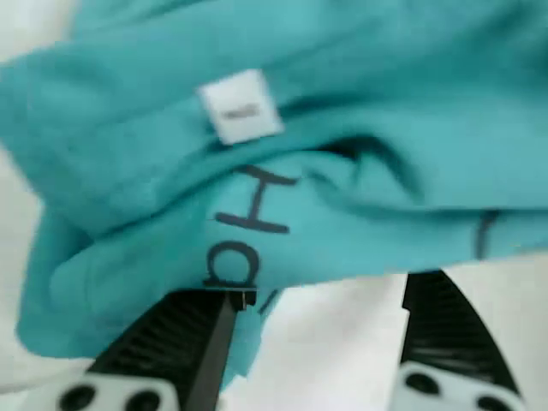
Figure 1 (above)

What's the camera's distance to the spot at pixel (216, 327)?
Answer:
Looks like 3.8 inches.
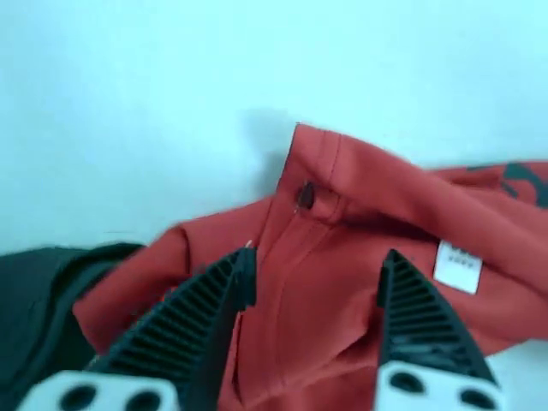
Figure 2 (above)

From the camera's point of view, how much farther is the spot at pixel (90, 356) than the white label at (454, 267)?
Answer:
Approximately 1.1 inches.
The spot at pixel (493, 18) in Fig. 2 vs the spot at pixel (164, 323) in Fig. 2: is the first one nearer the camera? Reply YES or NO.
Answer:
NO
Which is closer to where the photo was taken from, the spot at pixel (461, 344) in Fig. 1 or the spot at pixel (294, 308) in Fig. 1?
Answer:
Pretty sure it's the spot at pixel (461, 344) in Fig. 1.
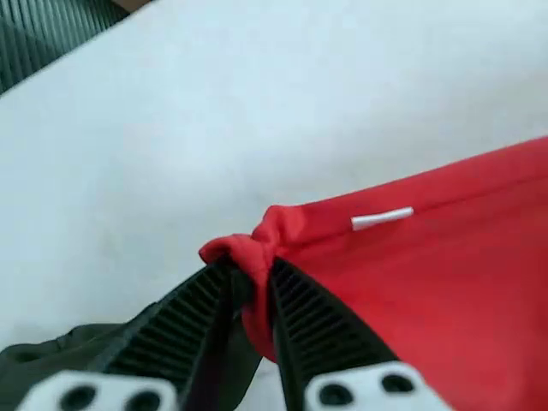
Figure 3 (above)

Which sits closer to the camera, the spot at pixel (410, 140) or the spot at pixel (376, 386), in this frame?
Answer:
The spot at pixel (376, 386) is in front.
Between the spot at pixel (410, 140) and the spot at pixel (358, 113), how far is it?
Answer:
I'd say 1.4 inches.
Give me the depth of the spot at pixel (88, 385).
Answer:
That's 2.9 inches.
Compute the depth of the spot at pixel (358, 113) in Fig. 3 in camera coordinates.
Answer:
Looks like 9.4 inches.
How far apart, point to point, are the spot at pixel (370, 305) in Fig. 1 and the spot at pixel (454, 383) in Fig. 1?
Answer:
About 2.8 inches apart.
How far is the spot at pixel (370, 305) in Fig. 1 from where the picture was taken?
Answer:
Its depth is about 5.7 inches.
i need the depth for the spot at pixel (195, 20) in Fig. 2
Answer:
That's 7.2 inches.
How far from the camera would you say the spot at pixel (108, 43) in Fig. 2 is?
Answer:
Roughly 7.3 inches.
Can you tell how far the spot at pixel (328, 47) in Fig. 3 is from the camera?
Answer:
Depth: 9.9 inches.
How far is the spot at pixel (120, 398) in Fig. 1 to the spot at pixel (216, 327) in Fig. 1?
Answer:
About 1.2 inches.
